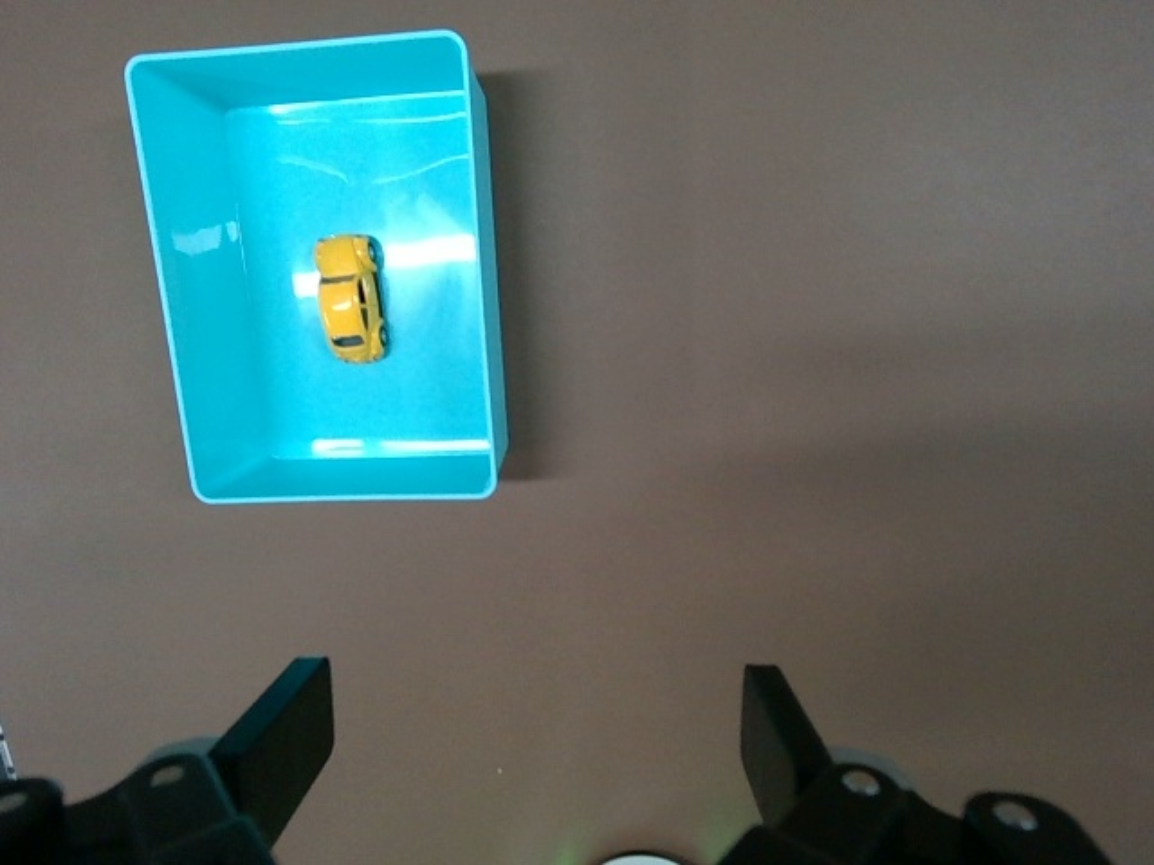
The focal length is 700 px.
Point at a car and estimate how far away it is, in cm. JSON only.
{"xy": [350, 298], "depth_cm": 55.9}
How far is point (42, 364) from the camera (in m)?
0.630
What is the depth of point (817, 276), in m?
0.561
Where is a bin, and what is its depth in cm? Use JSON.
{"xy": [487, 271], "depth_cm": 52.6}
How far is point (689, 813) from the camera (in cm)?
67.6
